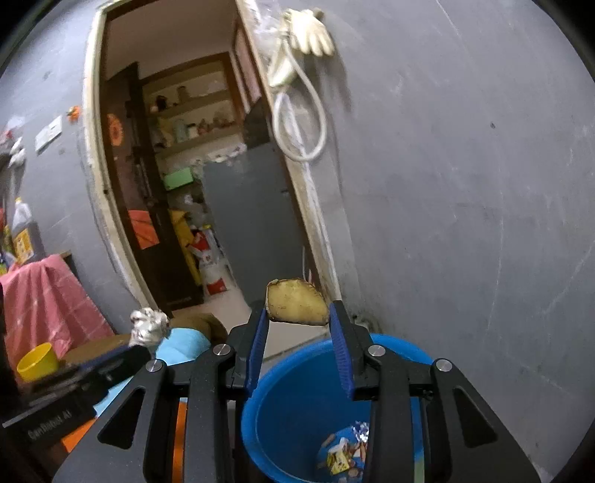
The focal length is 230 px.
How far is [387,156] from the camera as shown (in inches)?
19.99

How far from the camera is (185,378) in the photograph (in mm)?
65

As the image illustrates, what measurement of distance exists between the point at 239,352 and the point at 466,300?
1.709ft

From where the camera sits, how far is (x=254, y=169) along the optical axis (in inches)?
42.90

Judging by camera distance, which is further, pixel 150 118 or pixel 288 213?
pixel 150 118

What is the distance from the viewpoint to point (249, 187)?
3.608 ft

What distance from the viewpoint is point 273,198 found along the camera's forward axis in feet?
3.781

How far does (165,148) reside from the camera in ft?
5.358

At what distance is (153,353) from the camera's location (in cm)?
12.4

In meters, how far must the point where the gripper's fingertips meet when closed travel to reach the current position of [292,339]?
0.947

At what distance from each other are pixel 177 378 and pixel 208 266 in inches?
65.72

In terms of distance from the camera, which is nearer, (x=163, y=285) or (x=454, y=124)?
(x=454, y=124)

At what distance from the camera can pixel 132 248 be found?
2.356 ft

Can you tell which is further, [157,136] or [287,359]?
[157,136]

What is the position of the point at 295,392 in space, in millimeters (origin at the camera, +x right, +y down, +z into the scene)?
(0, 257, 345)

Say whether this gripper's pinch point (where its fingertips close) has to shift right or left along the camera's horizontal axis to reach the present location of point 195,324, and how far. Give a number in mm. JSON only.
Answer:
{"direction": "left", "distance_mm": 166}

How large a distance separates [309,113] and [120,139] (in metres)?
1.353

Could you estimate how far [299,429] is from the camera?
336 millimetres

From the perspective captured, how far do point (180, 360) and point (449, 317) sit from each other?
0.583 meters

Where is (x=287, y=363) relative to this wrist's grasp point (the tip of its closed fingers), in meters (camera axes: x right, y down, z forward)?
(-0.014, 0.157, 0.217)

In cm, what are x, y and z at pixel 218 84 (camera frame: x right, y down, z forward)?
(-71.9, -152.5, 164.8)

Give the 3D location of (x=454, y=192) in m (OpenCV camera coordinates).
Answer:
(0.312, -0.108, 0.358)

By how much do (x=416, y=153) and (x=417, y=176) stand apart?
53 millimetres

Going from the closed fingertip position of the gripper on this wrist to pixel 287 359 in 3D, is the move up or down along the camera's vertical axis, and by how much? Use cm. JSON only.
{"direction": "down", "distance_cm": 15.3}

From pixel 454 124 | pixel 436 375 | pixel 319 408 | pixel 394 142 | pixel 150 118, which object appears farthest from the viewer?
pixel 150 118

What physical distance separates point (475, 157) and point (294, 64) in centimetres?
56.9

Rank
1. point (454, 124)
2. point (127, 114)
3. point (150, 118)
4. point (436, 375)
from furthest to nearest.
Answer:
1. point (150, 118)
2. point (127, 114)
3. point (454, 124)
4. point (436, 375)
